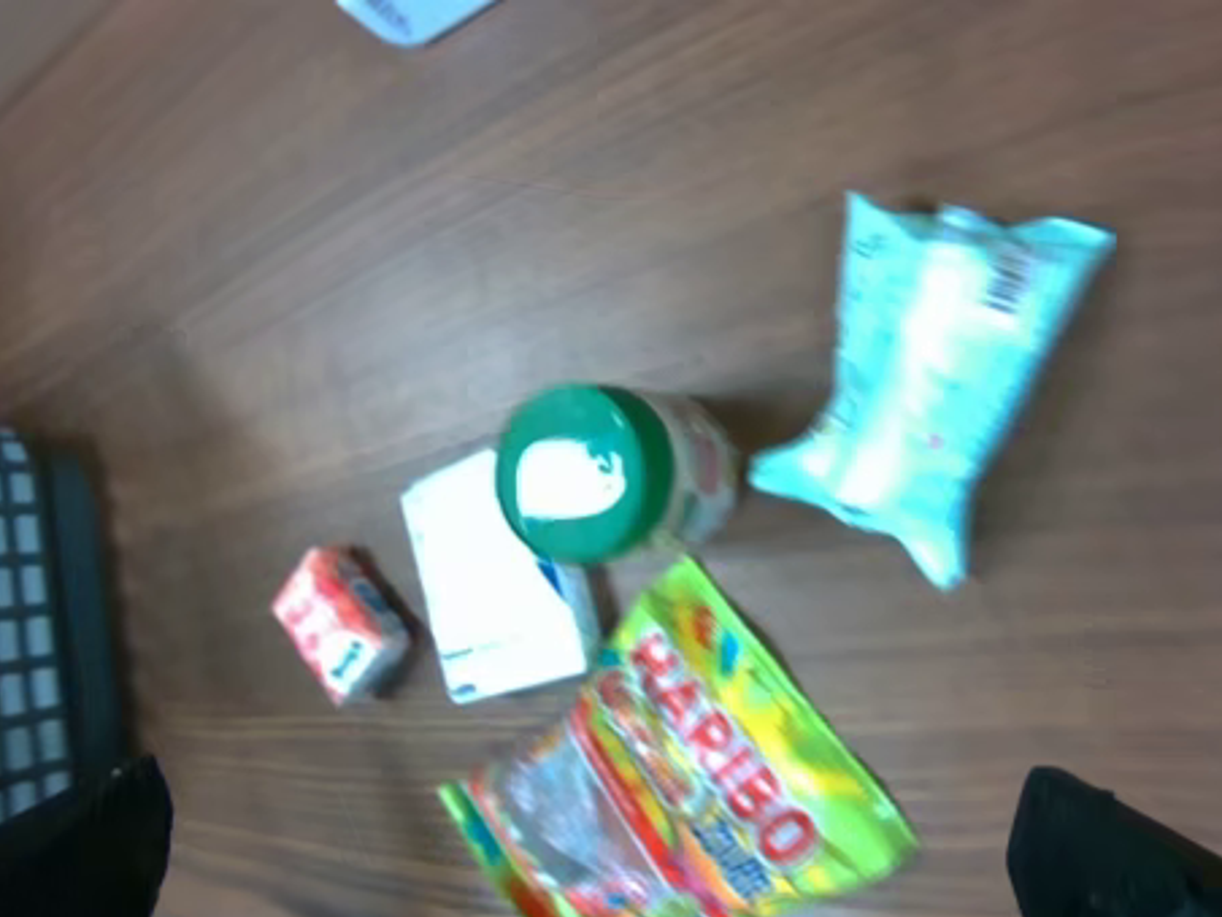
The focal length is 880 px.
width of the jar:
0.059 m
lens-to-teal packet distance:
0.289 m
the jar real-world length:
0.096 m
the jar z distance from camera:
0.304 m
